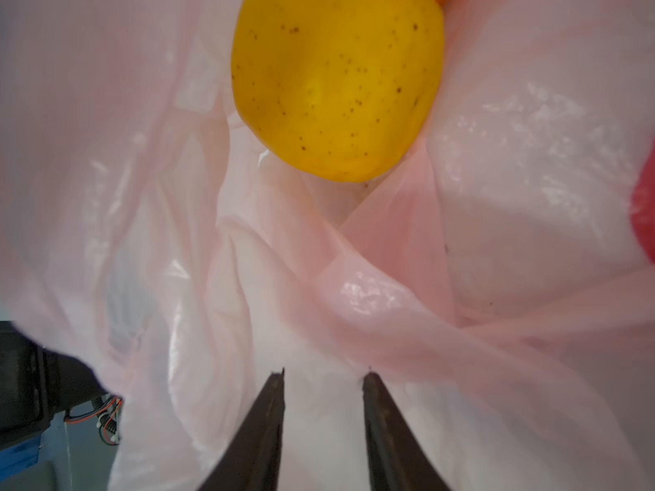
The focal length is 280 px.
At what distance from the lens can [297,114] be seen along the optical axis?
8.8 centimetres

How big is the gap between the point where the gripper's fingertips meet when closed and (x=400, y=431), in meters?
0.03

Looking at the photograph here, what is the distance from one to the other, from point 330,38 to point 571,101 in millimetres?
80

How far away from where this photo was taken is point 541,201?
0.10 metres

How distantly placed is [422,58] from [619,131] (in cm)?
6.3

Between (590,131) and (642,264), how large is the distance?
41mm

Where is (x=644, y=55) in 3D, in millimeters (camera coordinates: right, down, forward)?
(93, -52, 80)

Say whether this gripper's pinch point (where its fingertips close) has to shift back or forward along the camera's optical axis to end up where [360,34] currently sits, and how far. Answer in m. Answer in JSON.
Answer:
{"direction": "back", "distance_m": 0.023}

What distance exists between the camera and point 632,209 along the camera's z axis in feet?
0.28

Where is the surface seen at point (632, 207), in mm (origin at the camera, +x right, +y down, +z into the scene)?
(92, -11, 85)

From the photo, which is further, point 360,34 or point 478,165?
point 478,165

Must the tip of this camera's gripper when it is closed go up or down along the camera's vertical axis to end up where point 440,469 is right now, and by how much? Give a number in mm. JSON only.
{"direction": "down", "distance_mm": 51}

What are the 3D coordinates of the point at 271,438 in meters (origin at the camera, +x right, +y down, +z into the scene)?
(-0.015, 0.049, 0.075)

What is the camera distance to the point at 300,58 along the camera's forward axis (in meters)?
0.08

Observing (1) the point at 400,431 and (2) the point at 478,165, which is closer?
(1) the point at 400,431

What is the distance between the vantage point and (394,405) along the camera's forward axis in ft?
0.27

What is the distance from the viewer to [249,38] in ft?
0.27

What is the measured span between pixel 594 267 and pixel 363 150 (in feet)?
0.27

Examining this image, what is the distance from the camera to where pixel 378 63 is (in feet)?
0.25

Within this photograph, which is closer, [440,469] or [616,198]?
[616,198]

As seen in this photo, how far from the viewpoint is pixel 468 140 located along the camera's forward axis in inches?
4.18

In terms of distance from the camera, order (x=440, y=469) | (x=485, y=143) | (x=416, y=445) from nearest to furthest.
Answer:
(x=416, y=445), (x=485, y=143), (x=440, y=469)

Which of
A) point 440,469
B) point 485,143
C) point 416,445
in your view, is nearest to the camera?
point 416,445

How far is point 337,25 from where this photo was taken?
73 mm

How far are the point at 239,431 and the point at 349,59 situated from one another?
100mm

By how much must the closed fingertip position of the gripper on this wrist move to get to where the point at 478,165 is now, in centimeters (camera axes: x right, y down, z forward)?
(5.9, -7.6, 0.8)

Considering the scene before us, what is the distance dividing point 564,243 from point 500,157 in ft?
0.11
